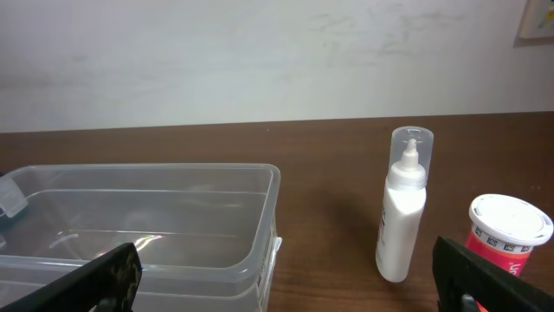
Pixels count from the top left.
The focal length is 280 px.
(1) Does dragging the white spray bottle at x=402, y=208 rightward take it away from the middle of the image?
Solution: Yes.
(2) If the white cap at x=508, y=233 were nudged slightly leftward in the image, would it get farther sideways from the white spray bottle at x=402, y=208?
Solution: No.
(3) If the photo were rotated 360 degrees, which side would the white cap at x=508, y=233 end up on, left or right?
Solution: Right.
